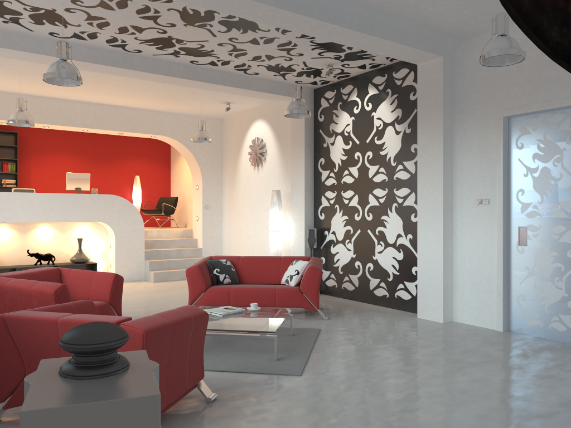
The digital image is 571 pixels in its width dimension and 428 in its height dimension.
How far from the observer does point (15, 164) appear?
11.4 m

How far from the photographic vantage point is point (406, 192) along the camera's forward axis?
6.85 m

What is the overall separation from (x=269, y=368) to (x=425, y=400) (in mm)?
1363

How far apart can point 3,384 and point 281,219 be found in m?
5.94

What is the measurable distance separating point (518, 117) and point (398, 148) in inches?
67.4

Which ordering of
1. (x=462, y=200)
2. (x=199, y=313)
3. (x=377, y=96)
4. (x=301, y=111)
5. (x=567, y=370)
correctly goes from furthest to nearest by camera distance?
(x=377, y=96) > (x=301, y=111) > (x=462, y=200) > (x=567, y=370) > (x=199, y=313)

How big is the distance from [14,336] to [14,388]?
0.36m

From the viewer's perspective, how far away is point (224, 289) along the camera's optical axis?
6.40 metres

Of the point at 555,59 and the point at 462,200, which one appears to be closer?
the point at 555,59

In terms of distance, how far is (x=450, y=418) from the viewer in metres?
3.27

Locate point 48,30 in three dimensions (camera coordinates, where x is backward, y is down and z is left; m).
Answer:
(-5.78, -2.15, 2.77)

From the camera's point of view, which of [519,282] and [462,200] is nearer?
[519,282]

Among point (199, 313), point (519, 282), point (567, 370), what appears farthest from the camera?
point (519, 282)

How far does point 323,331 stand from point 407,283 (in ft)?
5.69

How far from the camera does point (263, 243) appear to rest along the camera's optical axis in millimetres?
9816

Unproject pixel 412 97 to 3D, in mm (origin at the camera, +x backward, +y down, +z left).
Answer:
(-6757, -1589, -1741)

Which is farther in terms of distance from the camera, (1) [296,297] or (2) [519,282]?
(1) [296,297]

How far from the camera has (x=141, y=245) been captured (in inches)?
399

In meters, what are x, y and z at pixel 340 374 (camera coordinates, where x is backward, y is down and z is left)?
(-4.16, 1.35, -0.46)

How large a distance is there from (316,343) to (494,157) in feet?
9.79

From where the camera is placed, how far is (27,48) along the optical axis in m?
5.95

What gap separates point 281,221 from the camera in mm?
8702

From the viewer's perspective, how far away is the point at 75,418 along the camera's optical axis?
62cm
